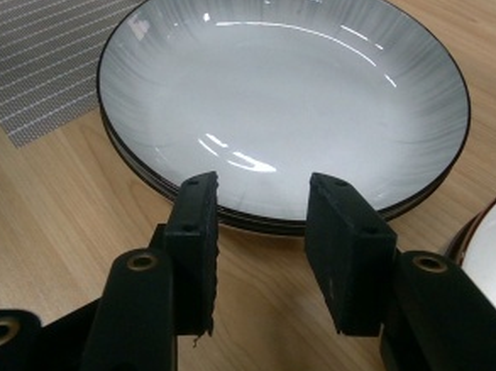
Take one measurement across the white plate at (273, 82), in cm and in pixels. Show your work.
Real size ≈ 16.6 cm
Edges: (102, 108), (468, 108)
Size in the image = 468 - 102 = 366 px
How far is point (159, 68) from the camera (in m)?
0.207
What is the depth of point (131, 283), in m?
0.064
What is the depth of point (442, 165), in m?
0.151
